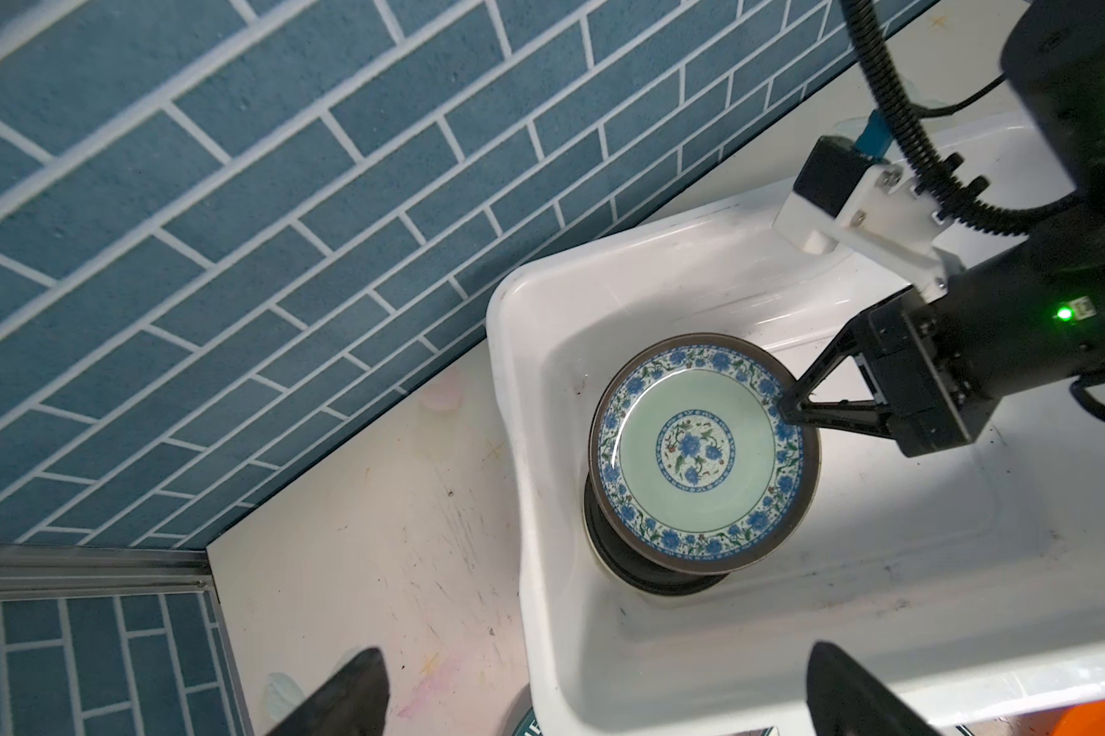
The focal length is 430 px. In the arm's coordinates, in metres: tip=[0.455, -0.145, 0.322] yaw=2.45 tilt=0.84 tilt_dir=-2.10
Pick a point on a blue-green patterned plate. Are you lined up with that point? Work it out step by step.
Blue-green patterned plate: pixel (706, 472)
Where the gripper would land if lowered straight down: (651, 607)
Gap right in the picture ~ 0.049 m
Gap up in the picture ~ 0.087 m
Picture right, in the arm's axes = (cos(yaw), sin(yaw)) = (cos(2.45), sin(2.45)) = (-0.770, 0.638)
Picture up, in the arm's axes = (-sin(yaw), cos(yaw)) = (-0.638, -0.770)
Move = gap right * picture right + gap up * picture up = 0.049 * (-0.770, 0.638) + 0.087 * (-0.638, -0.770) = (-0.093, -0.036) m
Target = tip + move = (0.455, -0.145) + (-0.093, -0.036) = (0.362, -0.181) m
Distance to move = sqrt((-0.093)**2 + (-0.036)**2) = 0.100 m
Lined up (within 0.02 m)? 0.100 >= 0.02, so no
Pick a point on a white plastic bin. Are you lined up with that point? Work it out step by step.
White plastic bin: pixel (999, 568)
Where the gripper would land if lowered straight down: (651, 607)
Gap right in the picture ~ 0.277 m
Gap up in the picture ~ 0.027 m
Picture right, in the arm's axes = (cos(yaw), sin(yaw)) = (cos(2.45), sin(2.45)) = (-0.770, 0.638)
Picture up, in the arm's axes = (-sin(yaw), cos(yaw)) = (-0.638, -0.770)
Move = gap right * picture right + gap up * picture up = 0.277 * (-0.770, 0.638) + 0.027 * (-0.638, -0.770) = (-0.231, 0.156) m
Target = tip + move = (0.455, -0.145) + (-0.231, 0.156) = (0.224, 0.011) m
Distance to move = sqrt((-0.231)**2 + 0.156**2) = 0.279 m
Lined up (within 0.02 m)? 0.279 >= 0.02, so no
